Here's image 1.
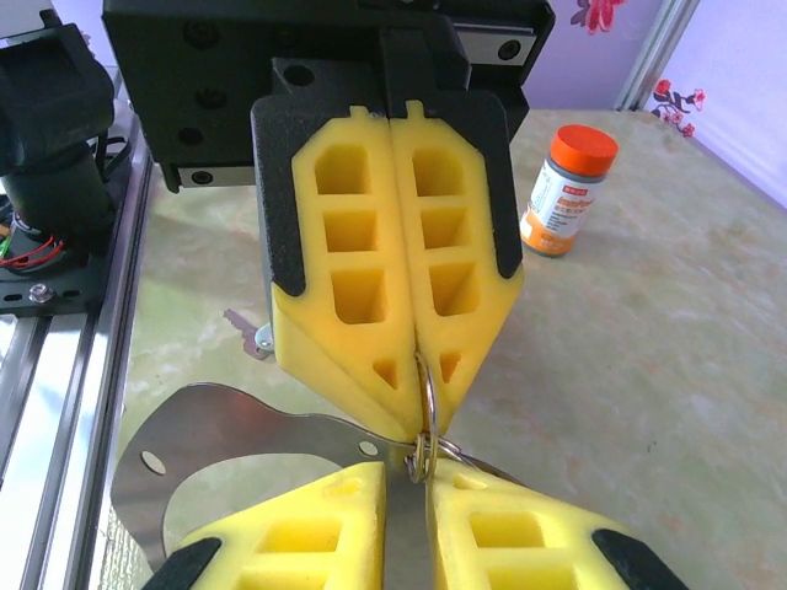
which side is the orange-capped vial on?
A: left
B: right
B

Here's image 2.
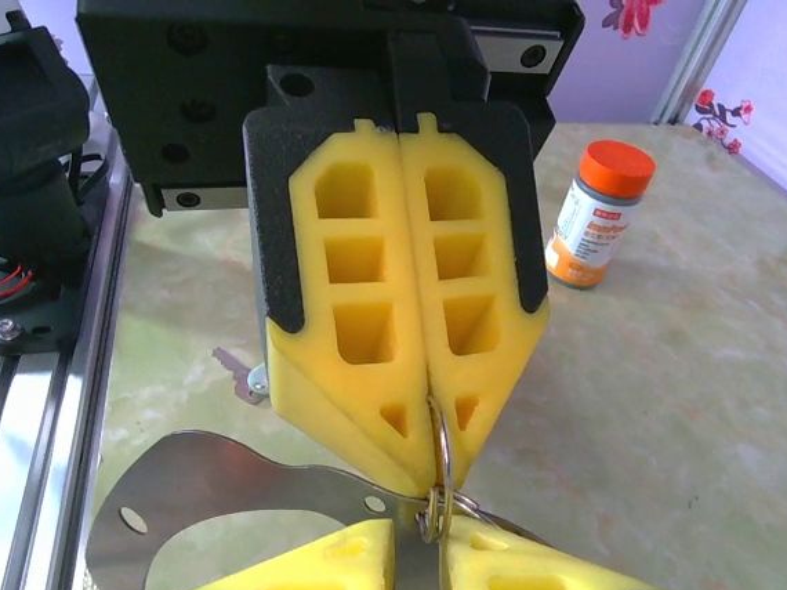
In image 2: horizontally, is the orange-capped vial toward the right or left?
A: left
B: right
B

